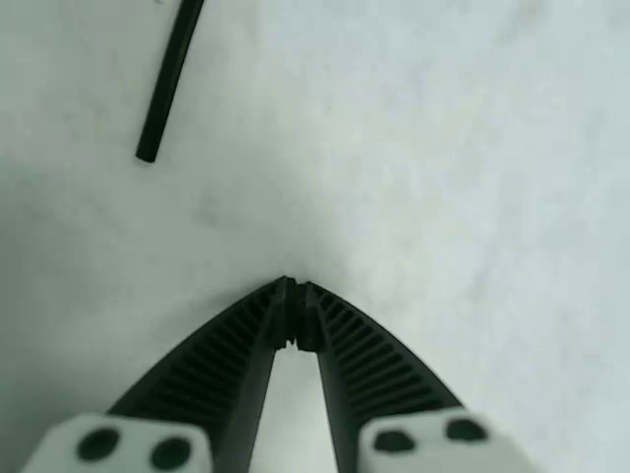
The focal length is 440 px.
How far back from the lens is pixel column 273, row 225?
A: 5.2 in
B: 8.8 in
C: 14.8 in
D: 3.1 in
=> A: 5.2 in
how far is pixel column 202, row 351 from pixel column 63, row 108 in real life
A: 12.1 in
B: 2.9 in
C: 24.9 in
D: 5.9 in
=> B: 2.9 in
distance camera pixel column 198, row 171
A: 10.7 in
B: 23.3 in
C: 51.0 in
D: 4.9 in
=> D: 4.9 in
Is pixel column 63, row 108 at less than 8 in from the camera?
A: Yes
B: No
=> A: Yes
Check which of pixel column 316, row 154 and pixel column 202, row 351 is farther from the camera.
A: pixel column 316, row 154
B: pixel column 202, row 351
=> A: pixel column 316, row 154
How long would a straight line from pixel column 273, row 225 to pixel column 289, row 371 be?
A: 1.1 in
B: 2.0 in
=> B: 2.0 in
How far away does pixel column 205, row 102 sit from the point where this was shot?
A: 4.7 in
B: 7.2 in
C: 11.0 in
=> A: 4.7 in
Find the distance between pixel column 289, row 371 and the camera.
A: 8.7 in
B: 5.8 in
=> B: 5.8 in
